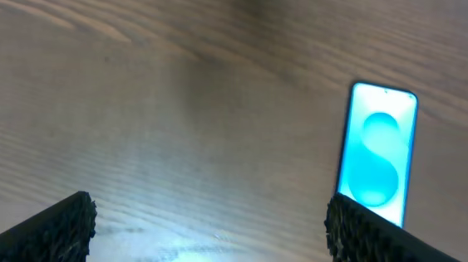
fingertip distance (the phone): 25.6 cm
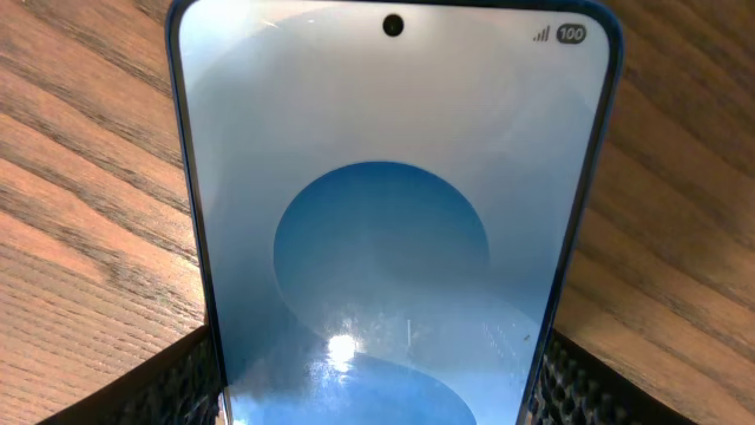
fingertip distance (the phone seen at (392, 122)): 5.7 cm
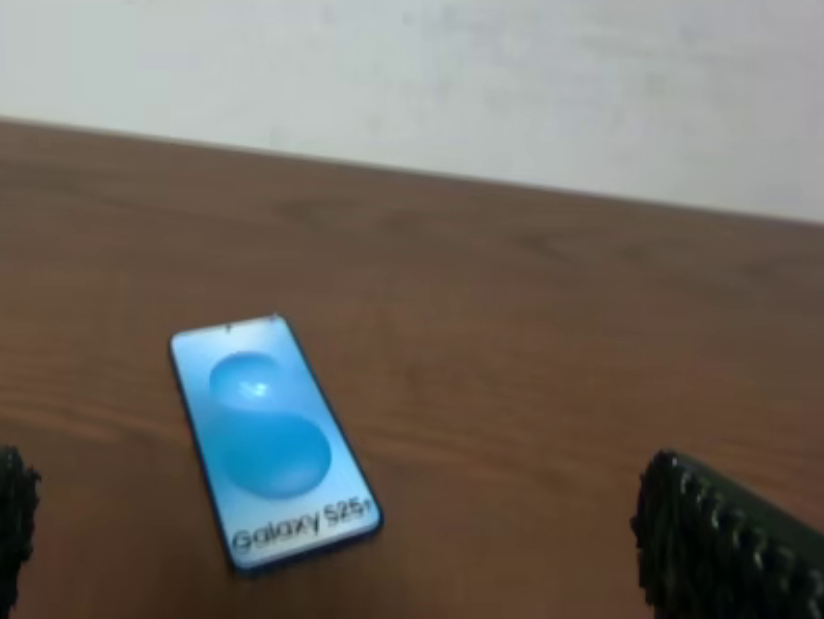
fingertip distance (the phone): 24.5 cm
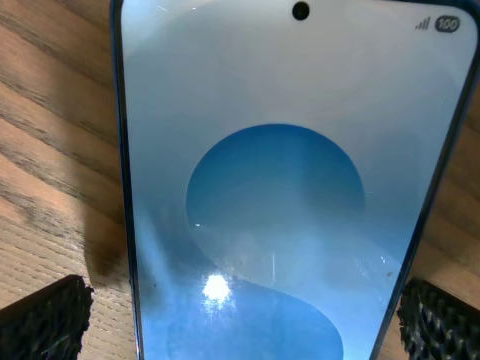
fingertip distance (the phone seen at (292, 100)): 5.8 cm
